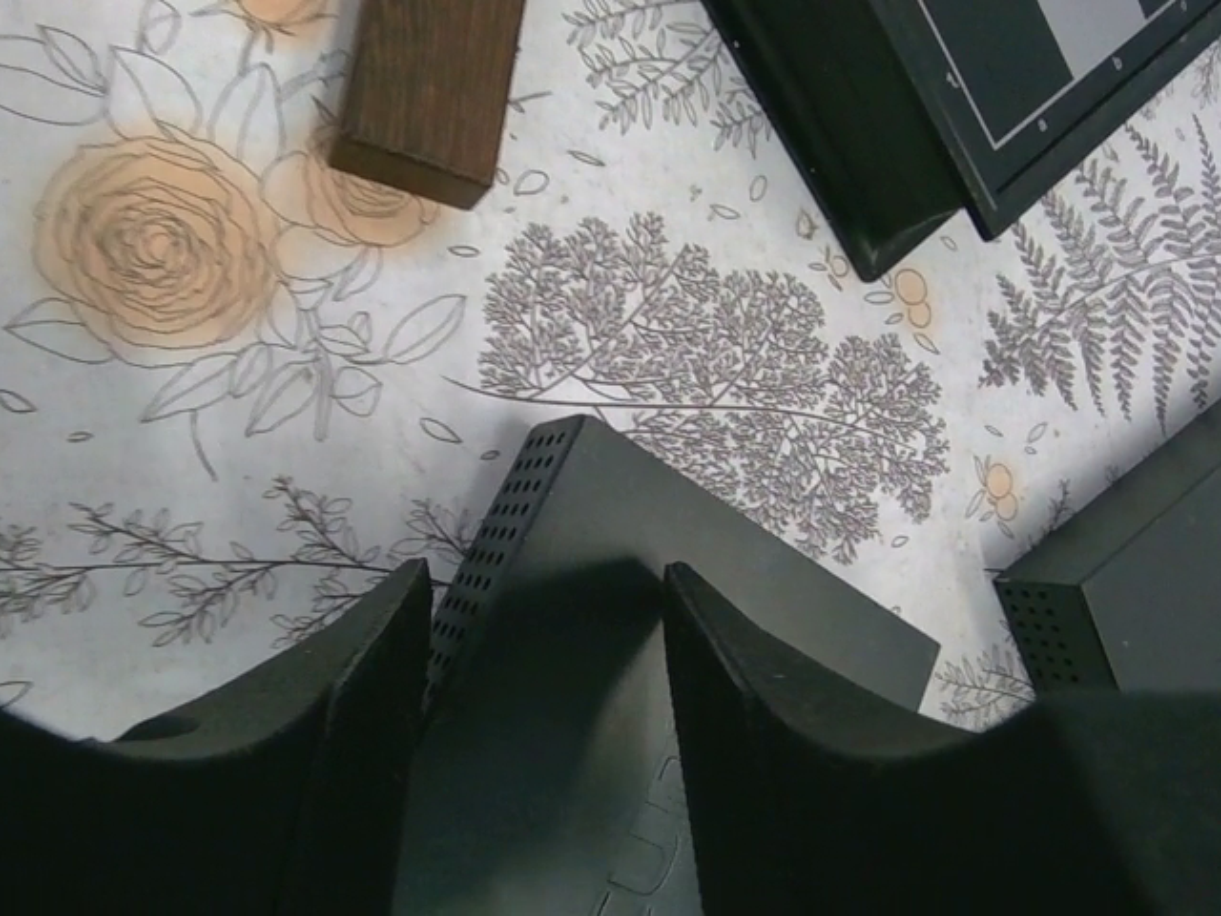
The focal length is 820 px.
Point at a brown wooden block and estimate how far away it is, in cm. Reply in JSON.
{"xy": [430, 96], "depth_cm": 15.0}
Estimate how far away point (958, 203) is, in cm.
18.3
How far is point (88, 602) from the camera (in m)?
0.14
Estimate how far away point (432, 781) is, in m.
0.13
